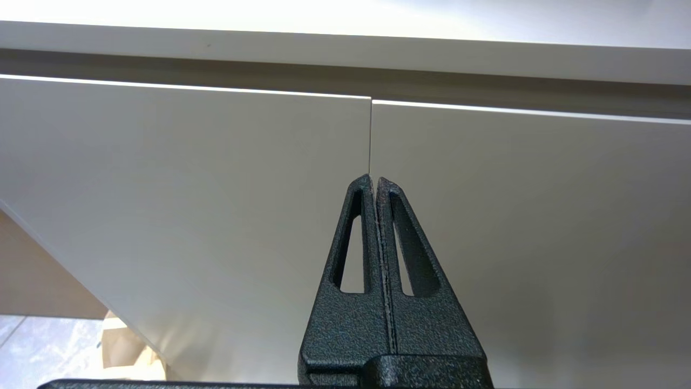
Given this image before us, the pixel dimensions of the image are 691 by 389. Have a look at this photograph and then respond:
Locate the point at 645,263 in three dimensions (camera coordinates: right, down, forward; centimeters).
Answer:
(30.8, 6.6, 35.7)

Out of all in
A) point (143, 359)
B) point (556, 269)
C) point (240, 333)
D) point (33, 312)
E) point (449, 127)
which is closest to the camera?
point (449, 127)

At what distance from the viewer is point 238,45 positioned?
270 mm

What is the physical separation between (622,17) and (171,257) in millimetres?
563

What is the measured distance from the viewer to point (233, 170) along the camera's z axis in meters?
0.36

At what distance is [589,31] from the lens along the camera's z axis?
0.805ft

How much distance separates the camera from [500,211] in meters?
0.34

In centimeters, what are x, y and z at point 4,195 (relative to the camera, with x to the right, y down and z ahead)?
(-45.6, -0.4, 46.3)

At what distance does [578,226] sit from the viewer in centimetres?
33.6

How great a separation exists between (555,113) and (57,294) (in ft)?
4.21

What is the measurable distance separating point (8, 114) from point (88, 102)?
0.10 m

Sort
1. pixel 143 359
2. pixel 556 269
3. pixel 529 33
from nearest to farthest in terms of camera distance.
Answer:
pixel 529 33 < pixel 556 269 < pixel 143 359

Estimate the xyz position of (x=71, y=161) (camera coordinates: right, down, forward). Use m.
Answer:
(-0.310, -0.042, 0.391)

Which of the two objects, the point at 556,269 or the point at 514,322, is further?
the point at 514,322

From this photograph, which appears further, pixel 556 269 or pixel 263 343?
pixel 263 343

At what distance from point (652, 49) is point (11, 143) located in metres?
0.59

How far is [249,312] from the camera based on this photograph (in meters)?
0.59

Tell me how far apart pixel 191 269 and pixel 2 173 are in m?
0.25

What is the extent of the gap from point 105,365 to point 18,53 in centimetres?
79.0

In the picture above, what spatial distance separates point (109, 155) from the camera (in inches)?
14.74

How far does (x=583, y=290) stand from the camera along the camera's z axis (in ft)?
1.33

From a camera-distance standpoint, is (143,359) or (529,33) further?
(143,359)

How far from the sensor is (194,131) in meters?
0.33
